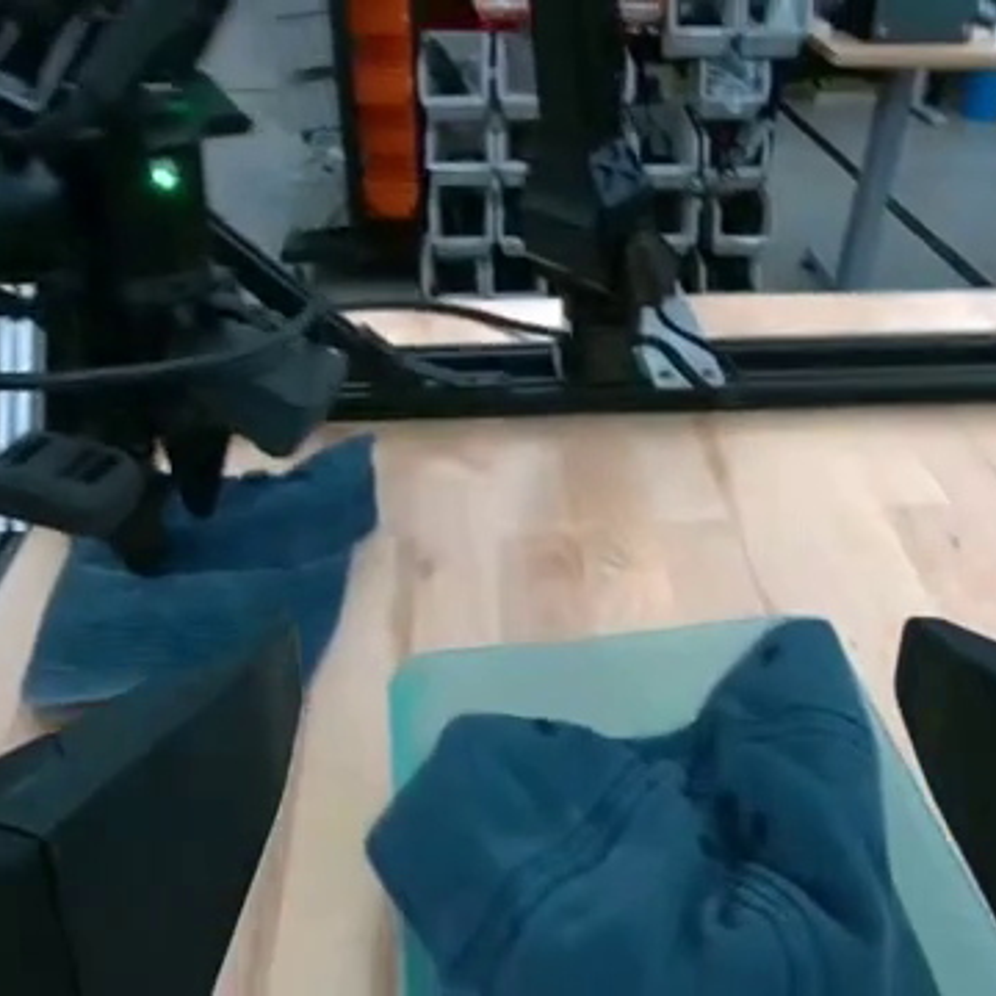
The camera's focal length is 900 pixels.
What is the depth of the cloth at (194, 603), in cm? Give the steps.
True span ≈ 16.3 cm
Opposite edges: (35, 657), (352, 551)
Span in pixels = √((352 − 35)² + (657 − 551)²) = 334 px
Depth = focal length × true span / span in pixels = 900 × 16.3 / 334 = 43.9 cm
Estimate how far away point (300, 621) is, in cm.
45.1
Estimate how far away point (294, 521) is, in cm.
47.3
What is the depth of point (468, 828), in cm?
27.0
